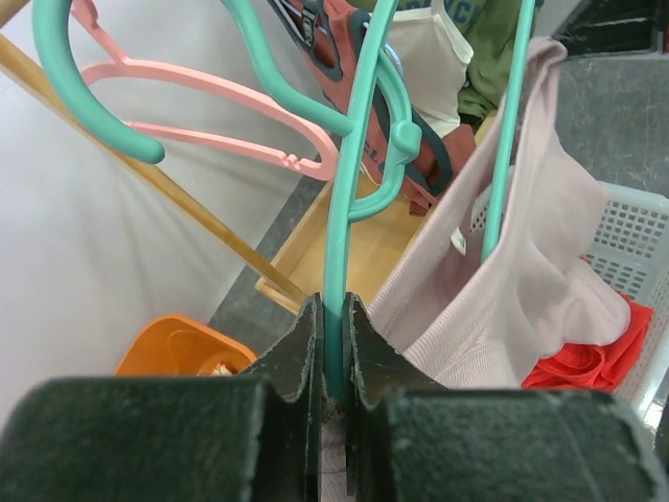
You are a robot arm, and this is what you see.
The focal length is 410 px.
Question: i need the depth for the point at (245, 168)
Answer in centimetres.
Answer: 80 centimetres from the camera.

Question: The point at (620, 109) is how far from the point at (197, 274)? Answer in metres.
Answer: Approximately 0.80 metres.

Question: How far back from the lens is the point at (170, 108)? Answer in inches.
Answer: About 26 inches from the camera.

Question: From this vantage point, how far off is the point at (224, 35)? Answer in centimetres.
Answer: Approximately 69 centimetres.

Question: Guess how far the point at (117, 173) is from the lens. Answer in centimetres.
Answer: The camera is 62 centimetres from the point at (117, 173).

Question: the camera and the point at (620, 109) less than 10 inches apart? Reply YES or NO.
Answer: NO.

